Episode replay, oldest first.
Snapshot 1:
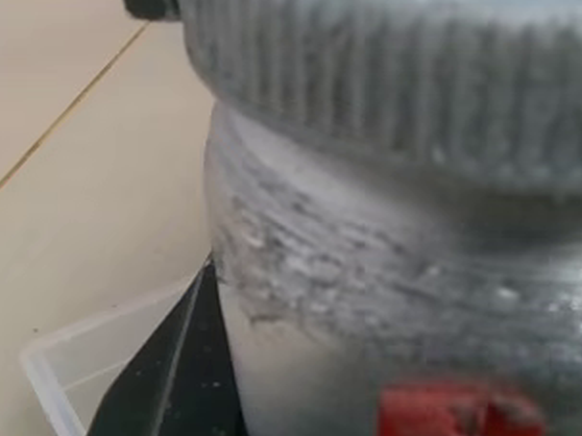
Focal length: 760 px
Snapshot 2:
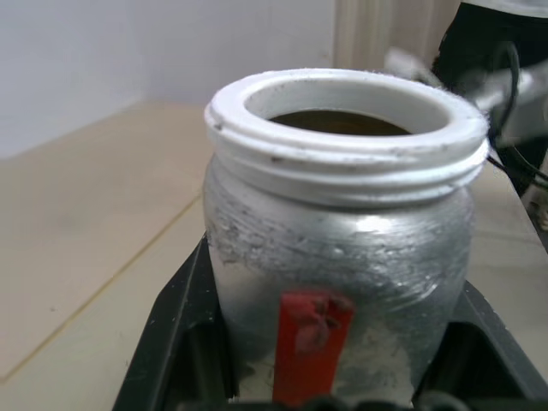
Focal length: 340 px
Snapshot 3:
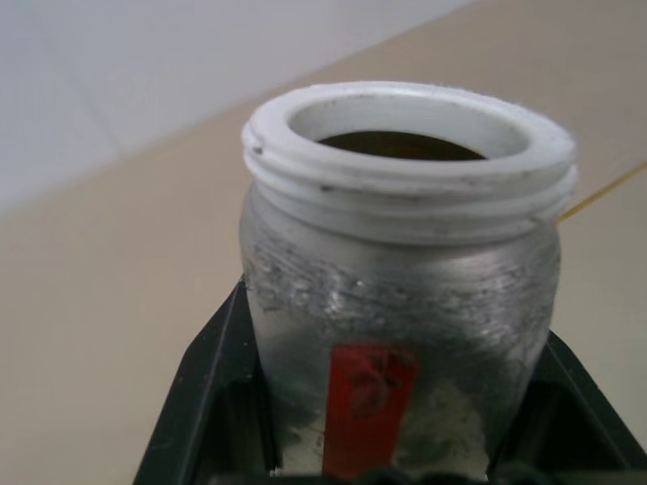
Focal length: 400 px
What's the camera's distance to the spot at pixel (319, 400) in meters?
0.058
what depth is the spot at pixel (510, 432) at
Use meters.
0.065
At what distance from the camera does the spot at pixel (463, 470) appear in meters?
0.063
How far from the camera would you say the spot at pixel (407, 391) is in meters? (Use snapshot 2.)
0.064
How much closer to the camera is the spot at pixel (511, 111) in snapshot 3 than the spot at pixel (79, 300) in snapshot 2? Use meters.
0.249
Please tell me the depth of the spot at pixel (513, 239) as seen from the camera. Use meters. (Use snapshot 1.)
0.052
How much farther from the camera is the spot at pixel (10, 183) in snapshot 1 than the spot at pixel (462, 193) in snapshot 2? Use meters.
0.393
